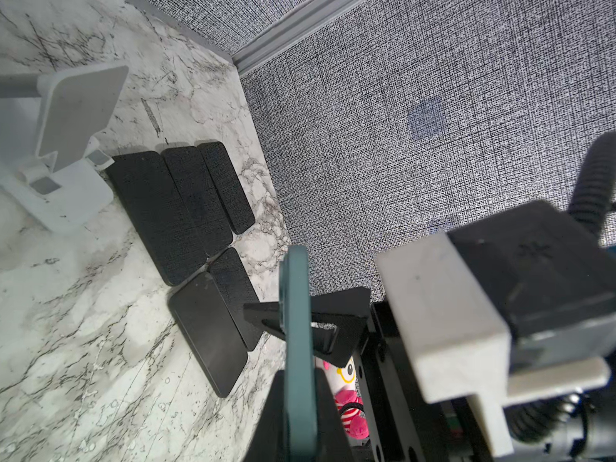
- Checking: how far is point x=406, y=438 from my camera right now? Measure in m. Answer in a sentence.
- Relative to the camera, point x=406, y=438 sits at a depth of 0.104 metres.
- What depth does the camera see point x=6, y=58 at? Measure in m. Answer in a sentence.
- The depth of point x=6, y=58 is 0.204 metres.
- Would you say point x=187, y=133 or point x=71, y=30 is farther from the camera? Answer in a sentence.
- Of point x=187, y=133 and point x=71, y=30, the more distant from the viewpoint is point x=187, y=133.
